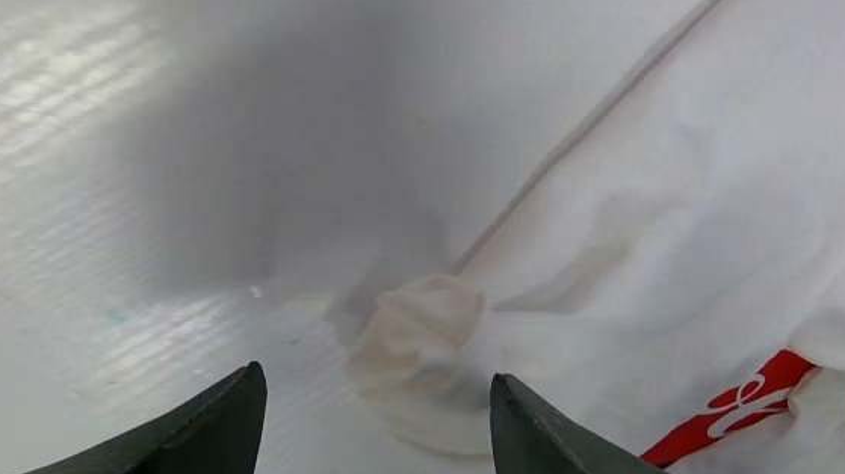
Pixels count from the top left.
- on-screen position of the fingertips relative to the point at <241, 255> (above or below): below
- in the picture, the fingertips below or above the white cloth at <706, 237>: below
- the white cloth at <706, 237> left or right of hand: right
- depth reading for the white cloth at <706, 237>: 216 mm
